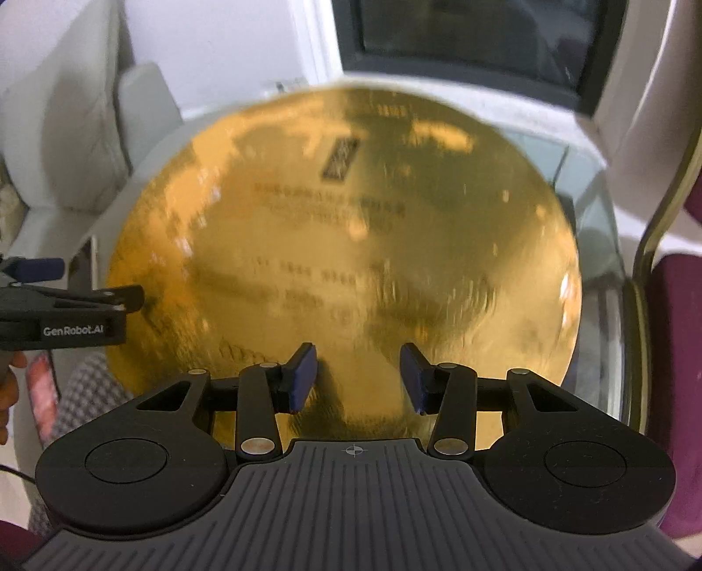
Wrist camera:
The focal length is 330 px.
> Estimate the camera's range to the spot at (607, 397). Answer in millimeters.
276 mm or so.
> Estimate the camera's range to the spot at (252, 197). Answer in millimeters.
218 mm or so.
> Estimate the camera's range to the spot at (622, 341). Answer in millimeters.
303 mm or so.
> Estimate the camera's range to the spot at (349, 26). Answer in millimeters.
436 mm or so.
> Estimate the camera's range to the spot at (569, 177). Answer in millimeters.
435 mm or so.
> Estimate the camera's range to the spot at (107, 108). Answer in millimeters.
402 mm or so.
